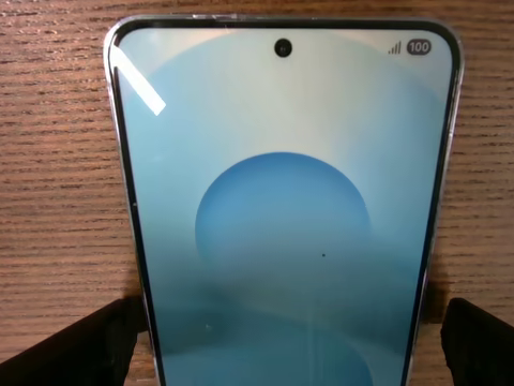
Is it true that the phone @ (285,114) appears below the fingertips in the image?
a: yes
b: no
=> b
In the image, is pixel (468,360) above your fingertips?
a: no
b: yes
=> a
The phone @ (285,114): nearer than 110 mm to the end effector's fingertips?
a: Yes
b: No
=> a
